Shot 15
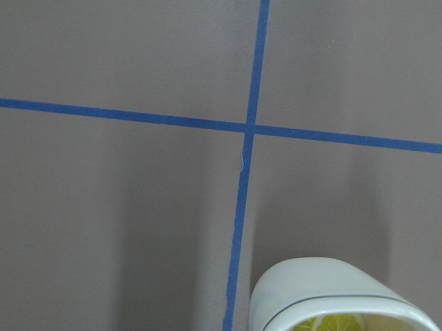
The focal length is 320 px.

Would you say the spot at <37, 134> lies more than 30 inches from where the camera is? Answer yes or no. no
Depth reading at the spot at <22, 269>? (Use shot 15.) 14.0 inches
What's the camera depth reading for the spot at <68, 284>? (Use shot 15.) 13.9 inches
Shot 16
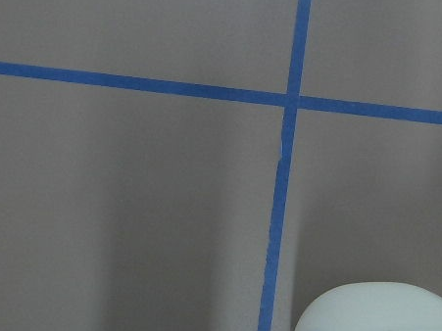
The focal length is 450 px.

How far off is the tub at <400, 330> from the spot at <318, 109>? 6.9 inches
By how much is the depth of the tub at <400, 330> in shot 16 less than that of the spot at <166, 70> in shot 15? 5.0 inches
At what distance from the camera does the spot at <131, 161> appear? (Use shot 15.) 13.9 inches
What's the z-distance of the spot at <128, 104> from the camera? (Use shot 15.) 14.0 inches
